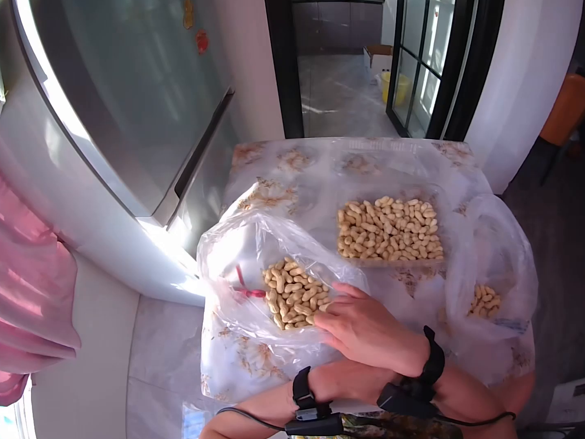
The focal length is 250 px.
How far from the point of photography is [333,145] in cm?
55.3

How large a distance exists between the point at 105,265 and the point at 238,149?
784 mm

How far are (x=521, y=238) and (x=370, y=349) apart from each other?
329 mm

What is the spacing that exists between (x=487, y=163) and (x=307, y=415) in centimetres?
120.4

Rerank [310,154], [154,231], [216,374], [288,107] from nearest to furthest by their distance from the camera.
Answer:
[216,374] < [154,231] < [310,154] < [288,107]

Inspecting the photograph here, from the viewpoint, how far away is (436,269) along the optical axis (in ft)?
1.278

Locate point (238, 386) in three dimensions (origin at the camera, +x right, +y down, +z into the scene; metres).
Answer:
(-0.090, 0.265, 0.327)

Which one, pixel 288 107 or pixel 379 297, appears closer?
pixel 379 297

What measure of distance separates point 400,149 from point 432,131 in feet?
2.211

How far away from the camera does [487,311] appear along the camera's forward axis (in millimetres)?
323

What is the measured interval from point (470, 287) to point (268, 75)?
2.698 ft

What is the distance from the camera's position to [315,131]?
156.9 centimetres

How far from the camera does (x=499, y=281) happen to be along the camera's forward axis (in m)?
0.354

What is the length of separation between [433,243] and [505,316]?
0.650 feet

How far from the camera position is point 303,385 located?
10.65 inches

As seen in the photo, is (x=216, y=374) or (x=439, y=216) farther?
(x=439, y=216)

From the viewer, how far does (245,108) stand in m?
0.828

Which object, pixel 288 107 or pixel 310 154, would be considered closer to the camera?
pixel 310 154

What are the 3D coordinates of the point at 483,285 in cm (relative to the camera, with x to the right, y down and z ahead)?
(34.7, 12.2, 34.7)

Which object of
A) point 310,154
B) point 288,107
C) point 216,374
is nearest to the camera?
point 216,374

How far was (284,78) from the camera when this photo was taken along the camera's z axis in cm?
77.2

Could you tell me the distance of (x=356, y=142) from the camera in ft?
1.909

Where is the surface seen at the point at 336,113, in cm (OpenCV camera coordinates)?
(30.8, -76.4, 165.8)
